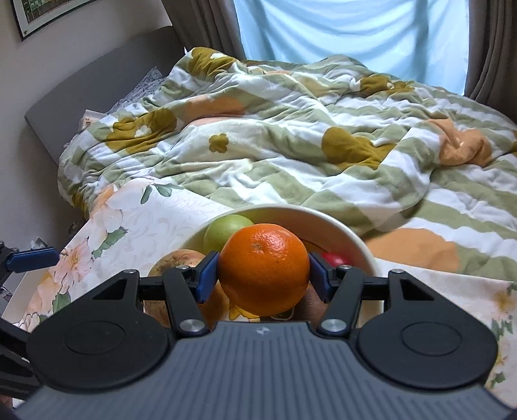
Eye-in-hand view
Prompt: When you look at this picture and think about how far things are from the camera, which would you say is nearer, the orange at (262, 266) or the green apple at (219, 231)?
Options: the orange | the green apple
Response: the orange

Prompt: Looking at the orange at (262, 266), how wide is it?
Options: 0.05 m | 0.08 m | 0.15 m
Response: 0.05 m

